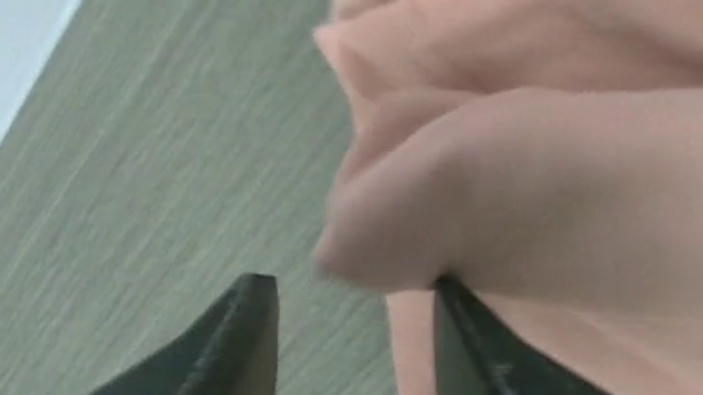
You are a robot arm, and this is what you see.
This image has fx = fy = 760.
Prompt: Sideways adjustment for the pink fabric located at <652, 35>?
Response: Right by 2.6 inches.

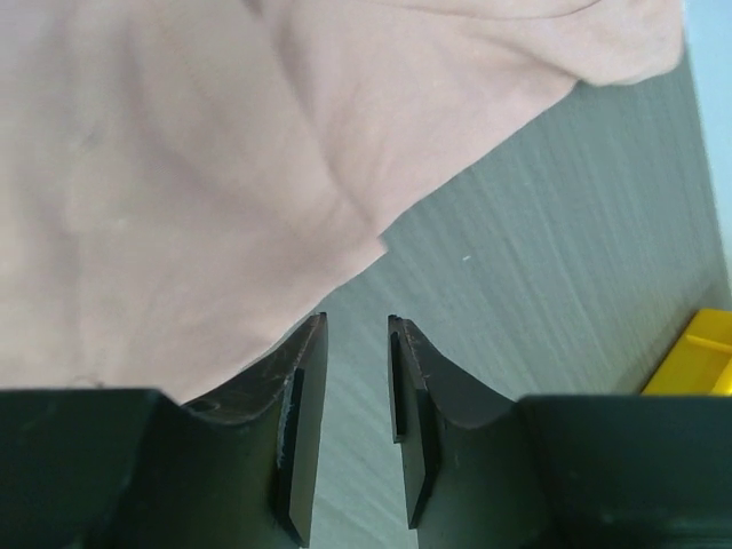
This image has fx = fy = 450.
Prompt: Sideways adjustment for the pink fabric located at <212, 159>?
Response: Left by 2.3 inches.

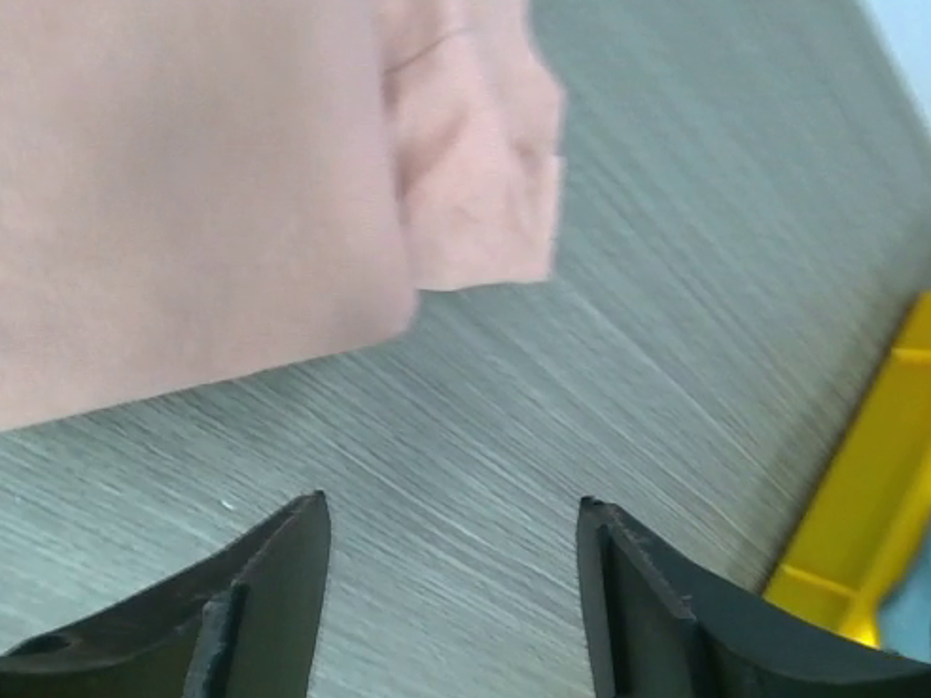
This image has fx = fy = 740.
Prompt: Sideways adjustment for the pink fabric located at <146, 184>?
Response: Left by 2.8 inches.

